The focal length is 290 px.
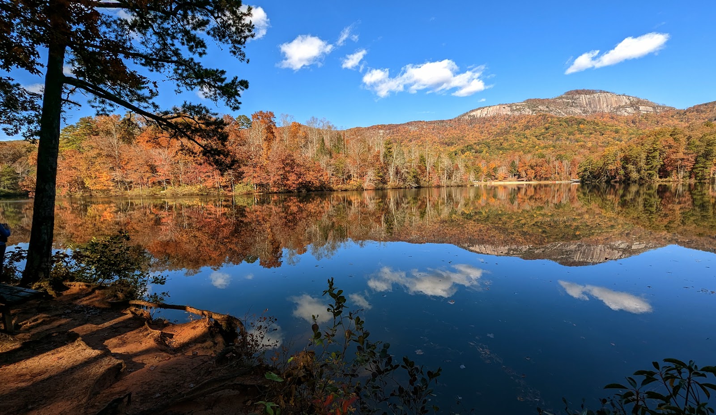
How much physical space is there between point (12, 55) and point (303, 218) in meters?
15.2

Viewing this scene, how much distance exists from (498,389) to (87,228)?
20839mm

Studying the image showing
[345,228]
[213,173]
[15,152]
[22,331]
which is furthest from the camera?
[15,152]

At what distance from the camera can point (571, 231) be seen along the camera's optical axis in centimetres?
1367

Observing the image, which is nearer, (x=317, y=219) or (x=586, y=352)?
(x=586, y=352)

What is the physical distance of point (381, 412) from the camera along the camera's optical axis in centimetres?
332

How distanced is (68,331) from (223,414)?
301 centimetres

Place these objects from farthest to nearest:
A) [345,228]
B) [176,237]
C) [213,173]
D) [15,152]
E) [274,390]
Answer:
[15,152]
[213,173]
[345,228]
[176,237]
[274,390]

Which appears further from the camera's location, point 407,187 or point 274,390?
point 407,187

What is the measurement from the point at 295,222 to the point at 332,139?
6316 centimetres

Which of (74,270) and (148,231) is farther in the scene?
(148,231)

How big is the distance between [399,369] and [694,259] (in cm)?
1119

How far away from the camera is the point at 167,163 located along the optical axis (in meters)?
43.2

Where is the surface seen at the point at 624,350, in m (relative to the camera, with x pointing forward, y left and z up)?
(4.58, -4.22, -2.27)

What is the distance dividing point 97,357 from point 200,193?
46.9 metres

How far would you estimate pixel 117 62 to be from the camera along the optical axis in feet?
19.0

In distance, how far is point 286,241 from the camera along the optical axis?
1267 centimetres

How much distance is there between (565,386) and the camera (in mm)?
3842

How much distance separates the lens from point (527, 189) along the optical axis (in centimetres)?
5466

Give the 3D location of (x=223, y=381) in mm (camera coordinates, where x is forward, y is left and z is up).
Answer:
(3141, 1456, -1891)

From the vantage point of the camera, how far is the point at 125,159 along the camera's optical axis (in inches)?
1725

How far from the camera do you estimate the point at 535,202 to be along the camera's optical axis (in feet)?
95.1

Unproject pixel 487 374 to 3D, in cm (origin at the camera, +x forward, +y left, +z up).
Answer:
(408, -183, -236)
